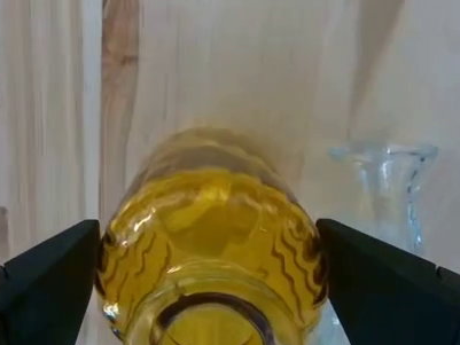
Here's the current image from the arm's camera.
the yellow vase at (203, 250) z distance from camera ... 9 centimeters.
